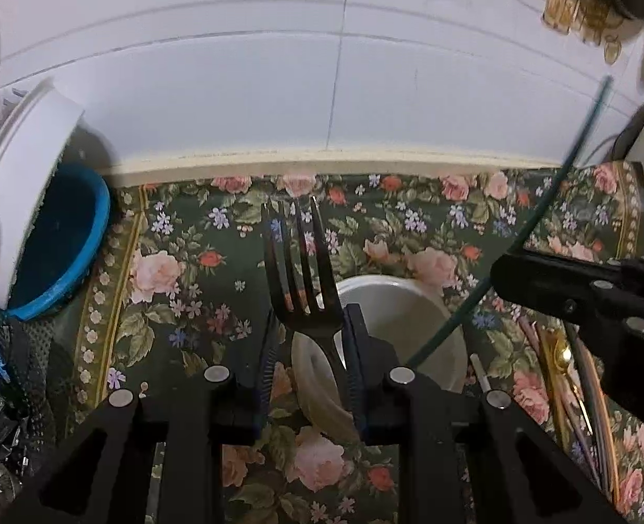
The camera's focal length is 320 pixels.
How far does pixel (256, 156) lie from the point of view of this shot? 312 mm
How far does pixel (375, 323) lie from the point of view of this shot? 189 mm
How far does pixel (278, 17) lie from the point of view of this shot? 203 mm
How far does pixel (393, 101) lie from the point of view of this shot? 288 mm
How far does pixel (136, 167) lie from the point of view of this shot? 289 mm
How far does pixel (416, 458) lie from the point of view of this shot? 54 mm
